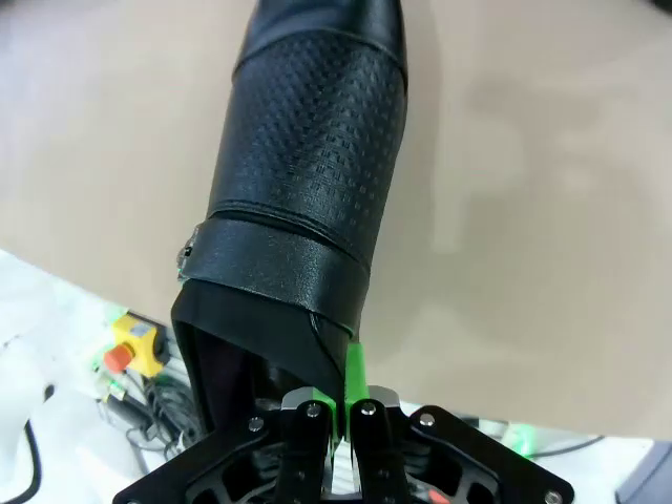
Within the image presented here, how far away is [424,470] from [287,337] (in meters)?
0.05

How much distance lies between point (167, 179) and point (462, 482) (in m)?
0.29

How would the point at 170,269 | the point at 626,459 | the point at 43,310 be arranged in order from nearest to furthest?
the point at 170,269
the point at 626,459
the point at 43,310

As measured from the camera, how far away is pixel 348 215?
117 mm

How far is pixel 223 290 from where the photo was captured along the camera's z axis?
4.22 inches

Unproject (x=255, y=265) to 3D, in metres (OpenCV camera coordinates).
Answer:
(-0.023, 0.001, 0.106)

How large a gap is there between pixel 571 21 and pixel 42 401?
2.532ft

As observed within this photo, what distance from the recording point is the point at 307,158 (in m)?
0.11

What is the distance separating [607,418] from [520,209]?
0.20m

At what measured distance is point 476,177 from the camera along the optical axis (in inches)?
8.30

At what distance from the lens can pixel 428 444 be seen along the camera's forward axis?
0.09 metres

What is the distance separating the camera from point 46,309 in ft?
1.73

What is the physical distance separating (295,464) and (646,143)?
0.24m

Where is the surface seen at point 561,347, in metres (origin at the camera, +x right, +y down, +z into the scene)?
(0.158, 0.060, 0.230)

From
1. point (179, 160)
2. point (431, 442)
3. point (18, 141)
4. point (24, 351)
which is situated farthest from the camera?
point (24, 351)

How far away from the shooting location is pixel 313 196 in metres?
0.11

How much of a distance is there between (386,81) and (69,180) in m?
0.35

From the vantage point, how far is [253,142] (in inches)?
4.52

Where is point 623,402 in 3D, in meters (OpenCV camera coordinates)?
(0.230, 0.114, 0.227)

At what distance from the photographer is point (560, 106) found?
179mm

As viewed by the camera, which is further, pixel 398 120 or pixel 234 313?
pixel 398 120

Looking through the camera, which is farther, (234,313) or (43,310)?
(43,310)

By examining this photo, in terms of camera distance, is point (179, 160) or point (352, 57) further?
point (179, 160)
